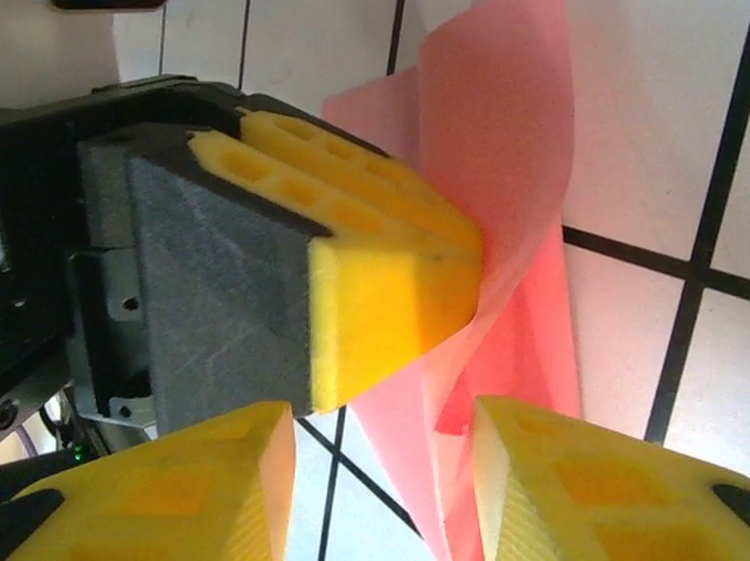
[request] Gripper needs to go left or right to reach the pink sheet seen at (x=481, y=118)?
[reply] Right
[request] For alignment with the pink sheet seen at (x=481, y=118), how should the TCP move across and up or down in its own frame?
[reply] Right 1.0 inches, up 1.1 inches
